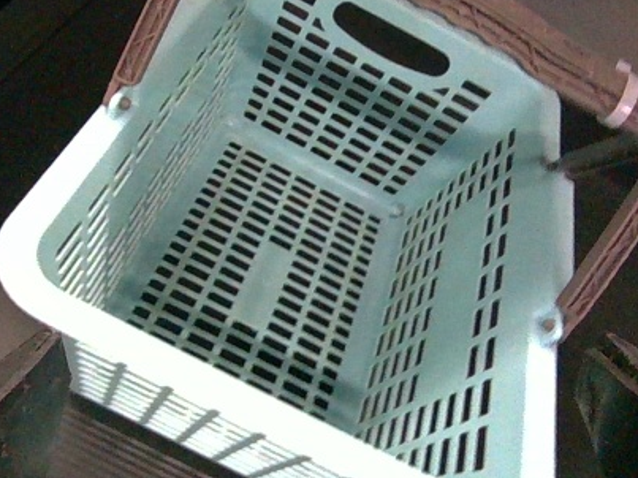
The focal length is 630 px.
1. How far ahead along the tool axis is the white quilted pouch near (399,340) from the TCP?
no white quilted pouch in view
